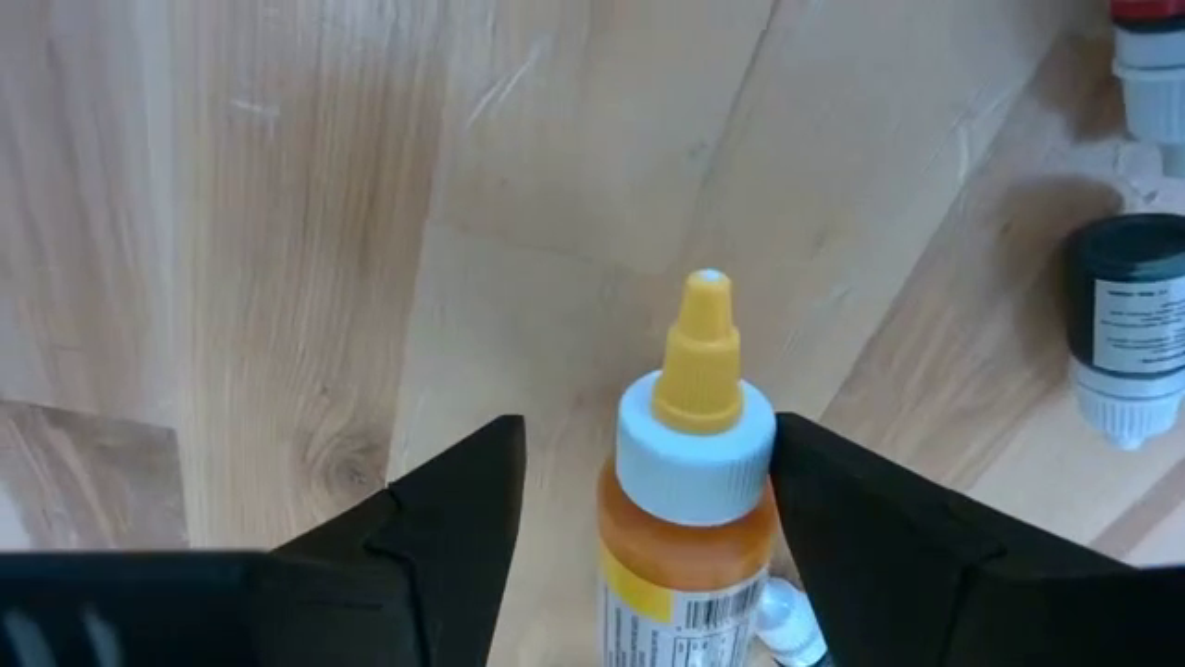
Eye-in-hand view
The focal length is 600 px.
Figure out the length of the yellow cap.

Looks like 0.025 m.

